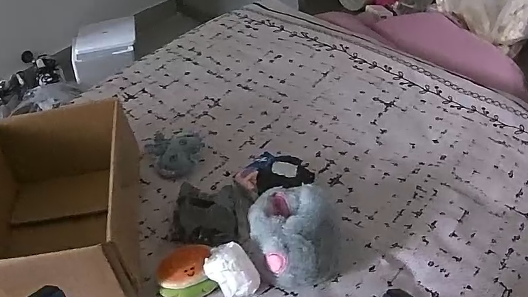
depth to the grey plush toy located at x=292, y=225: 38.1 centimeters.
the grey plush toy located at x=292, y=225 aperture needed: 7.1 centimeters.
